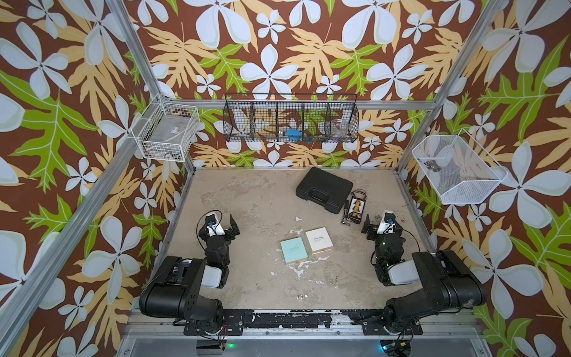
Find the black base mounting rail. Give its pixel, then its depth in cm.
(216, 321), 67.0 cm
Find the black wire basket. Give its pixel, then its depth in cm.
(268, 118), 99.4 cm
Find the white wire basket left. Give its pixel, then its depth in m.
(165, 132), 0.863 m
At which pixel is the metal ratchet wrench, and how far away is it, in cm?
(345, 220), 100.3 cm
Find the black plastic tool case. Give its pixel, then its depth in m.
(330, 191), 1.063 m
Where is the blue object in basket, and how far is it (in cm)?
(293, 134), 95.6 cm
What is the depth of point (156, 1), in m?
0.695
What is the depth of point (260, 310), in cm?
79.7
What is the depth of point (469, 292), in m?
0.446
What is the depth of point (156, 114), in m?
0.877
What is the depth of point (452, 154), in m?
0.881
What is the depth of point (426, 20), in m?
0.733
